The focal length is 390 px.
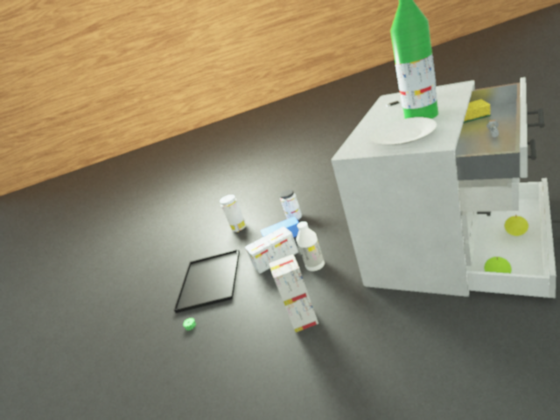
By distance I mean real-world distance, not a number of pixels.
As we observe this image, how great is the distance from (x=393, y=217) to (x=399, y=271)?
0.180 metres

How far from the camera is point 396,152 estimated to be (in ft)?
2.973

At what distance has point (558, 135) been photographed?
159.2cm

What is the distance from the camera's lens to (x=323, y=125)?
2.625 m

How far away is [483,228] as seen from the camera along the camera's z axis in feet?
3.988

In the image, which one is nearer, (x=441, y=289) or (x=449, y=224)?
(x=449, y=224)

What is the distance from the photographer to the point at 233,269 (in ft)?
4.776

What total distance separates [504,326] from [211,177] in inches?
72.12

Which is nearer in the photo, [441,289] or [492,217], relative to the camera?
[441,289]

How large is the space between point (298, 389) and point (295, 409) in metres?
0.049

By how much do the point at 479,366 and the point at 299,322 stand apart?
1.462ft

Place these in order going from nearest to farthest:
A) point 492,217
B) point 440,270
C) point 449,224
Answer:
point 449,224 < point 440,270 < point 492,217

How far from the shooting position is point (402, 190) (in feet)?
3.080

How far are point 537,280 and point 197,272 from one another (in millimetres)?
1099

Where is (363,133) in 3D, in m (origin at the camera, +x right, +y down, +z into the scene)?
(0.230, -0.211, 1.078)

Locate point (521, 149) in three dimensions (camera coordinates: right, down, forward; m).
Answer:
(0.483, -0.122, 0.783)

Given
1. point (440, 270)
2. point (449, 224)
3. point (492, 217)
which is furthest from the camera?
point (492, 217)

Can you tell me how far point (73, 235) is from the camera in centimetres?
224.8

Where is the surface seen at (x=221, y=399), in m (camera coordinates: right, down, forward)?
(-0.145, 0.472, 0.974)

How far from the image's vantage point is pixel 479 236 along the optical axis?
3.906 ft

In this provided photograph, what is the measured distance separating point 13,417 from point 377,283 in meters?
1.127

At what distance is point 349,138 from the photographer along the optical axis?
107.5cm
